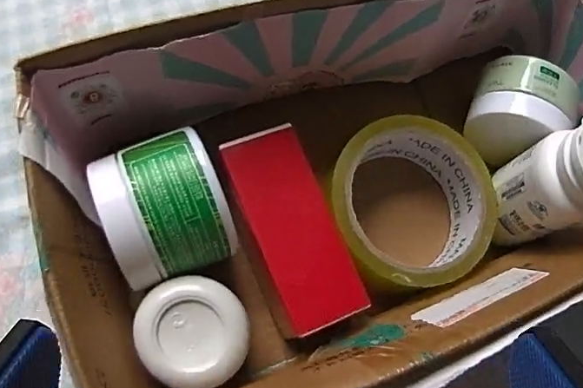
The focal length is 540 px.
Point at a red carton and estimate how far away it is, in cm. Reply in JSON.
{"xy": [292, 244], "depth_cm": 26.0}
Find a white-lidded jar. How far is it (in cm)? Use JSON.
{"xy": [192, 335], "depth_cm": 23.1}
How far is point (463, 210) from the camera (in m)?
0.302
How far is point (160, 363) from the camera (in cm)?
22.6
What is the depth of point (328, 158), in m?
0.321
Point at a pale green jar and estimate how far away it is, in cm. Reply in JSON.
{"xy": [522, 96], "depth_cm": 27.1}
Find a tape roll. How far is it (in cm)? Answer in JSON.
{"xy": [414, 205], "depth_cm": 32.4}
